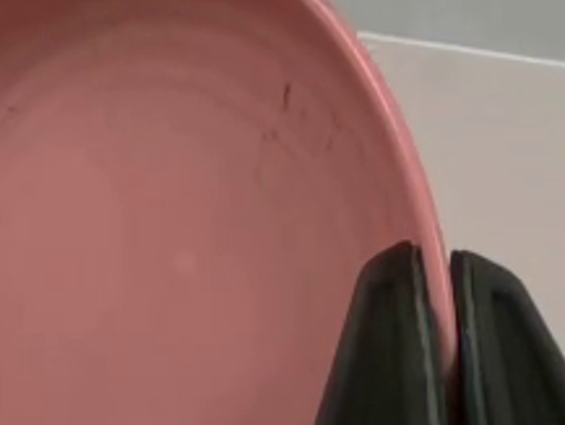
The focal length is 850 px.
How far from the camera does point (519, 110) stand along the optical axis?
77.5 centimetres

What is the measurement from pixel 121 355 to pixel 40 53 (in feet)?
0.205

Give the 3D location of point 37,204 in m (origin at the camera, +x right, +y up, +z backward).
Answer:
(-0.050, 0.001, -0.182)

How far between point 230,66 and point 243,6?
0.035 feet

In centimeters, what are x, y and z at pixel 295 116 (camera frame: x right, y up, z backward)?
(0.2, 1.5, -14.2)

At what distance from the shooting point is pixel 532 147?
730 mm

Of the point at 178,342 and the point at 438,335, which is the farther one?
the point at 178,342

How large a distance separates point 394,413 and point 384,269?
0.024 m

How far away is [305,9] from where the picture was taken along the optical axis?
132 mm

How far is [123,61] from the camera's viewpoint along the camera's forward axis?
16.8 centimetres

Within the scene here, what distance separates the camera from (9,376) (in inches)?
7.13

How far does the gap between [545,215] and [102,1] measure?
55.8cm

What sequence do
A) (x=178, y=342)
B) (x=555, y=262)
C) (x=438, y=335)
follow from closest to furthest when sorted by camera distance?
(x=438, y=335), (x=178, y=342), (x=555, y=262)

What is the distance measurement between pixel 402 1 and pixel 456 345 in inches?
30.52

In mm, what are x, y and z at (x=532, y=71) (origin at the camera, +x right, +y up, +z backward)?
(242, 135, -819)

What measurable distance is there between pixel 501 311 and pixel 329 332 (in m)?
0.037

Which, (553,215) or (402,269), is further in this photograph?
(553,215)

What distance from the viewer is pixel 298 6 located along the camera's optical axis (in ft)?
0.438

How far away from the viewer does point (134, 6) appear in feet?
0.537

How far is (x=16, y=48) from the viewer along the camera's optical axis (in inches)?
7.08

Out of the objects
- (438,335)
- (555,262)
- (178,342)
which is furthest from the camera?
(555,262)

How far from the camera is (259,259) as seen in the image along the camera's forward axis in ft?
0.480
